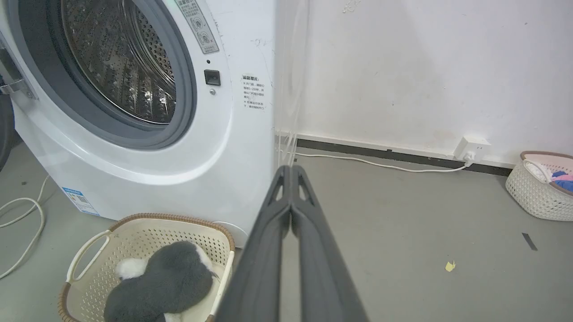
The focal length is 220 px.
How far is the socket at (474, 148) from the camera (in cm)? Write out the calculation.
Physical size ≈ 11.3 cm
Opposite edges: (457, 146), (488, 151)
Size in pixels = √((488 − 457)² + (151 − 146)²) = 31 px
Depth = focal length × physical size / size in pixels = 220 × 11.3 / 31 = 80.2 cm
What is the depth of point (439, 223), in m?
0.707
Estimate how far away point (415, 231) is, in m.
0.680
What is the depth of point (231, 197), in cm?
45.3
